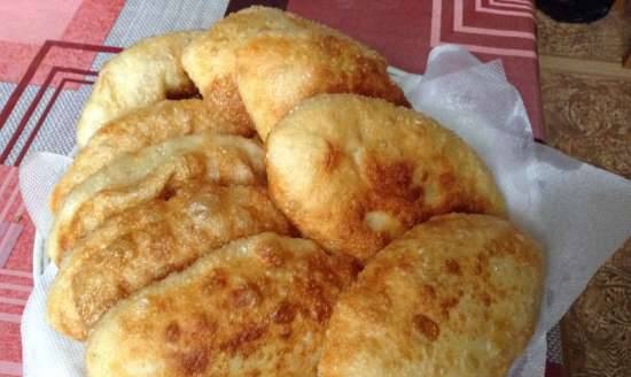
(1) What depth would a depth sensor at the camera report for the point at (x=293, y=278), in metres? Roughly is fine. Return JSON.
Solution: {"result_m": 0.55}
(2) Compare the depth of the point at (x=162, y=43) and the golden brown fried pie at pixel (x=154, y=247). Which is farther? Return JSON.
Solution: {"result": "point at (x=162, y=43)"}
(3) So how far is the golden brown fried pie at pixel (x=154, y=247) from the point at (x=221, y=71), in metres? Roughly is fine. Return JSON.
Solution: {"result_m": 0.13}
